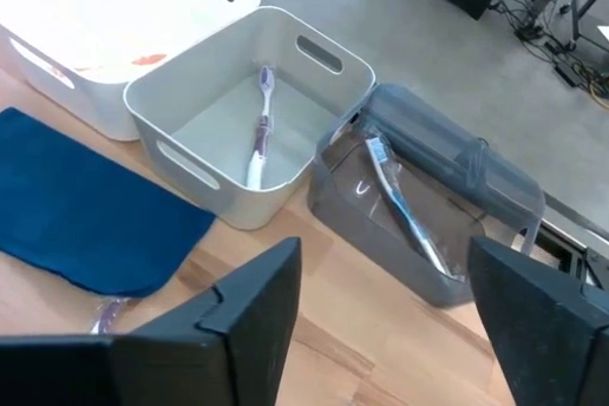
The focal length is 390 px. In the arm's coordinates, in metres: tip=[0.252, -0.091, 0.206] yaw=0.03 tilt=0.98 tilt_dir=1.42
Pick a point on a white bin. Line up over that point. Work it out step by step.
White bin: at (196, 99)
Spot straight below the gripper: (294, 376)
Gap right in the picture: about -0.120 m
Gap up in the picture: about 0.231 m
Picture right, in the arm's axes = (cos(yaw), sin(yaw)) = (cos(0.03), sin(0.03)) = (1.000, 0.030)
Picture up, in the arm's axes = (-sin(yaw), cos(yaw)) = (-0.030, 1.000)
Move = gap right * picture right + gap up * picture up = -0.120 * (1.000, 0.030) + 0.231 * (-0.030, 1.000) = (-0.127, 0.227) m
Goal = tip + move = (0.252, -0.091) + (-0.127, 0.227) = (0.125, 0.136) m
Length of the move = sqrt((-0.127)^2 + 0.227^2) = 0.260 m
Lined up already (within 0.02 m)? 0.260 >= 0.02, so no
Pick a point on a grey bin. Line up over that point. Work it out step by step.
Grey bin: at (473, 198)
Spot straight below the gripper: (294, 376)
Gap right in the picture: about 0.179 m
Gap up in the picture: about 0.187 m
Picture right, in the arm's axes = (cos(yaw), sin(yaw)) = (cos(0.03), sin(0.03)) = (1.000, 0.030)
Picture up, in the arm's axes = (-sin(yaw), cos(yaw)) = (-0.030, 1.000)
Move = gap right * picture right + gap up * picture up = 0.179 * (1.000, 0.030) + 0.187 * (-0.030, 1.000) = (0.173, 0.192) m
Goal = tip + move = (0.252, -0.091) + (0.173, 0.192) = (0.425, 0.101) m
Length of the move = sqrt(0.173^2 + 0.192^2) = 0.258 m
Lined up already (within 0.02 m)? 0.258 >= 0.02, so no
